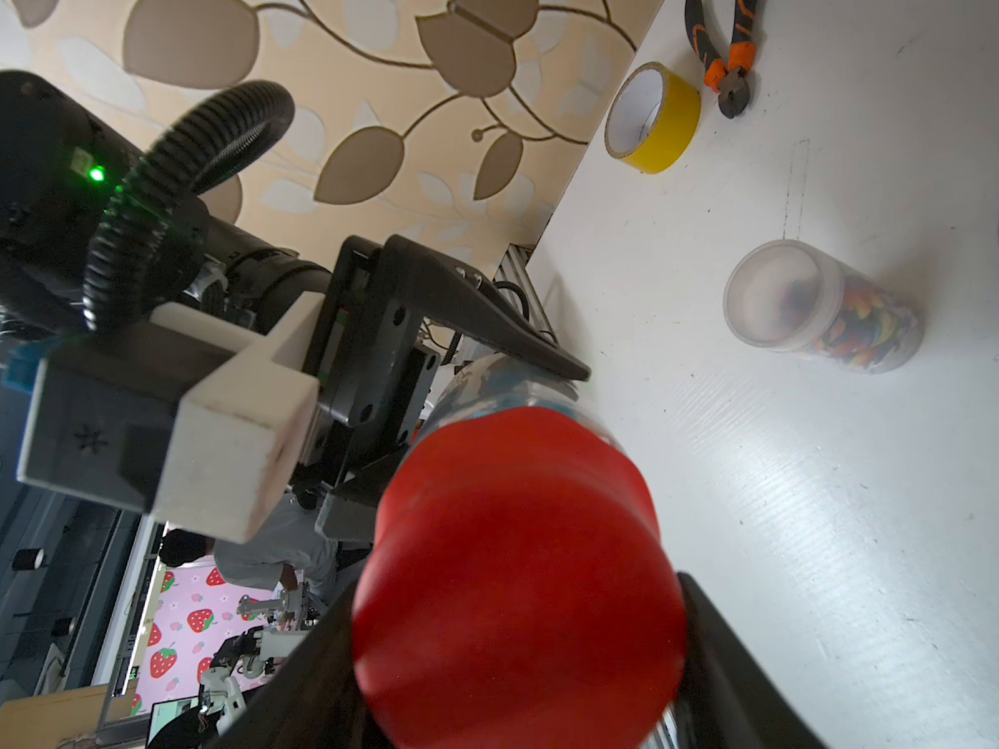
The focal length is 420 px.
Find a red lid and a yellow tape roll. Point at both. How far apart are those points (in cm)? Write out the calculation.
Red lid: pixel (521, 612), depth: about 7.3 cm
Yellow tape roll: pixel (658, 102), depth: about 43.5 cm
Difference across the image: about 33.4 cm
Depth difference = 43.5 - 7.3 = 36.2 cm
Total distance = sqrt(difference across the image^2 + depth difference^2) = sqrt(33.4^2 + 36.2^2) = 49.3 cm
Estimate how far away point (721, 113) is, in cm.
40.2
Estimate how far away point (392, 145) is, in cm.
60.1
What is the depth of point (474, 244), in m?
0.74
